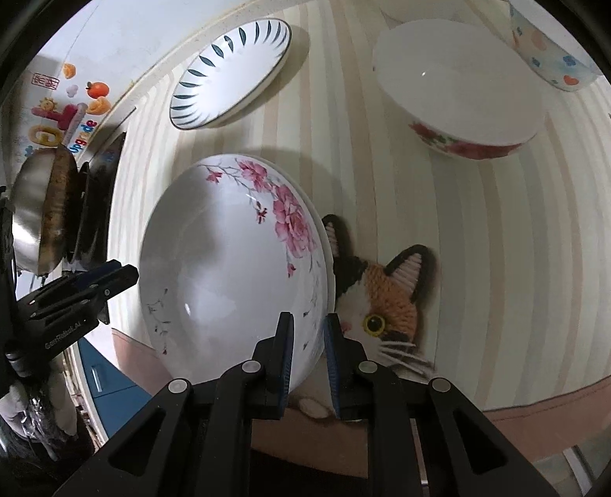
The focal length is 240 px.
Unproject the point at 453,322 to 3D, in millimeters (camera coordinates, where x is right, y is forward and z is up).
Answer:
(99, 134, -48)

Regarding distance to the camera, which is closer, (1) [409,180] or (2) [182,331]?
(1) [409,180]

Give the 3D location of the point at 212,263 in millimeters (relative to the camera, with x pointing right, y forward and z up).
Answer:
(-76, 187, -12)

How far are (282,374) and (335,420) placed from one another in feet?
0.436

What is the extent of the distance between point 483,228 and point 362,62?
17.6cm

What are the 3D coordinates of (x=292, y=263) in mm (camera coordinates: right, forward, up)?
(-8, 149, -9)

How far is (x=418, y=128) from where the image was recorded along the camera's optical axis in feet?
0.339

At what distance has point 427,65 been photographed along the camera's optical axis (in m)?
0.143

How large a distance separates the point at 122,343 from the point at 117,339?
2.4 centimetres

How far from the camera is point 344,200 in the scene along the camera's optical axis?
170 millimetres

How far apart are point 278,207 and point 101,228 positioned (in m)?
0.442

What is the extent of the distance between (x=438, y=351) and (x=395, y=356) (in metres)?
0.030

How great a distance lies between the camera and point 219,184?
16.6cm

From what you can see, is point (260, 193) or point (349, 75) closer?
point (260, 193)

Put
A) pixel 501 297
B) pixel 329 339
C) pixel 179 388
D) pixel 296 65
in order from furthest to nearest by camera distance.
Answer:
pixel 296 65
pixel 501 297
pixel 329 339
pixel 179 388

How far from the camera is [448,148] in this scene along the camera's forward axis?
103 millimetres

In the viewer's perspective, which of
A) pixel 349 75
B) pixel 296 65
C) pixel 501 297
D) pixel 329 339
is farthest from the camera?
pixel 296 65

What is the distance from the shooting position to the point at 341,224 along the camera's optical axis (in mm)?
170

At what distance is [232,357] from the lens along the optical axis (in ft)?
0.568

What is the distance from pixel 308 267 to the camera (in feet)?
0.449

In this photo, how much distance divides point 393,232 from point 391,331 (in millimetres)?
67

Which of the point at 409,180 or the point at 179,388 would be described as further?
the point at 409,180

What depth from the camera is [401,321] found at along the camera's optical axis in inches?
5.80
